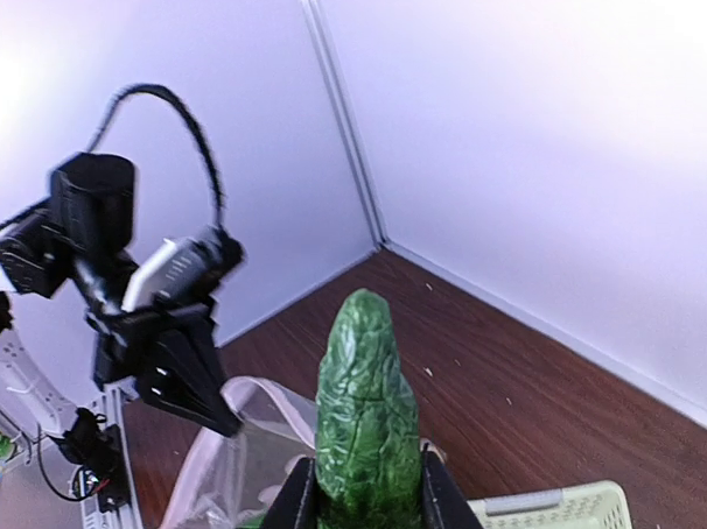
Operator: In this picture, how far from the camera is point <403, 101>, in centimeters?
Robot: The camera is 65.7 centimeters from point <403, 101>.
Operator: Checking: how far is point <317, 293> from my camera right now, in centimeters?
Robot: Its depth is about 84.6 centimeters.
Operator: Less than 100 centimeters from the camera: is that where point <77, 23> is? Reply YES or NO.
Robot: YES.
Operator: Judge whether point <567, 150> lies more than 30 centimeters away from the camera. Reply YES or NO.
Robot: YES.
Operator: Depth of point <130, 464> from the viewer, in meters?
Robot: It's roughly 0.573 meters from the lens.
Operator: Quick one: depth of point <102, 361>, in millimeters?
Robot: Its depth is about 222 millimeters.
